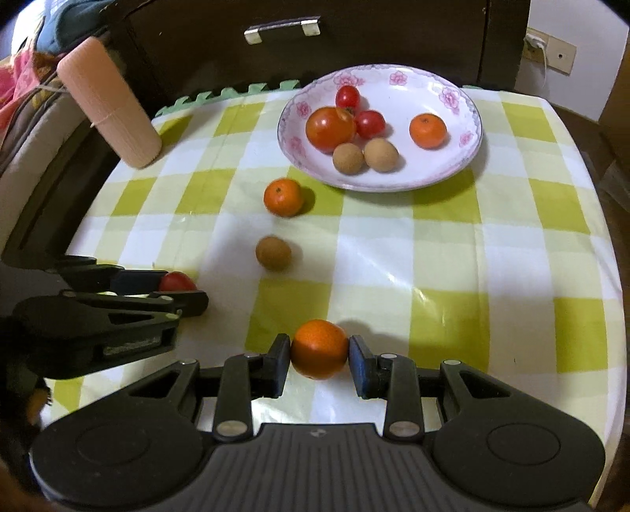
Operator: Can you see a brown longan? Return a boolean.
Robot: true
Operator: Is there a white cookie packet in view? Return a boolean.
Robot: false
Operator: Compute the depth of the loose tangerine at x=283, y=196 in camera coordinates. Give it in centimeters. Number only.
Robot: 22.5
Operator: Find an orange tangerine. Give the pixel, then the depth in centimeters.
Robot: x=320, y=347, 13.3 cm
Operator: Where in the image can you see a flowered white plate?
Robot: x=420, y=164
